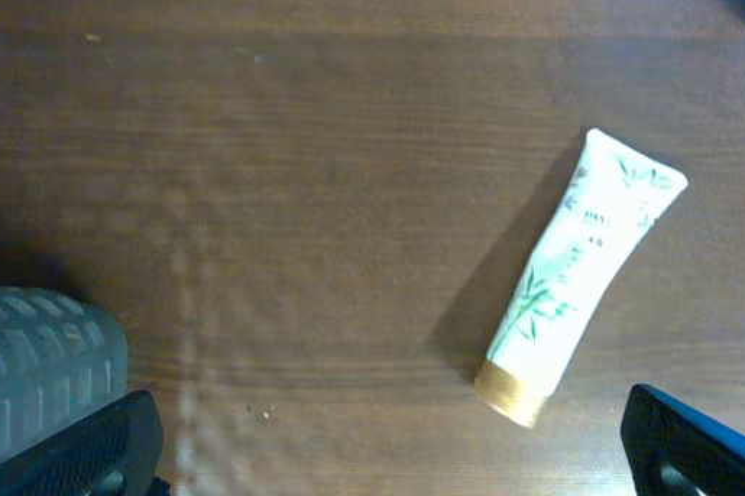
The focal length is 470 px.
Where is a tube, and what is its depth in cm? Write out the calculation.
Position in the image: (622, 188)
Endpoints: (504, 414), (640, 154)
Size in the image = √((640 − 504)² + (414 − 154)²) = 293 px
Physical size ≈ 21.3 cm
Depth = focal length × physical size ÷ size in the image = 470 × 21.3 ÷ 293 = 34.2 cm
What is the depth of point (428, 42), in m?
0.359
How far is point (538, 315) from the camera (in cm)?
31.5
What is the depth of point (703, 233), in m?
0.356
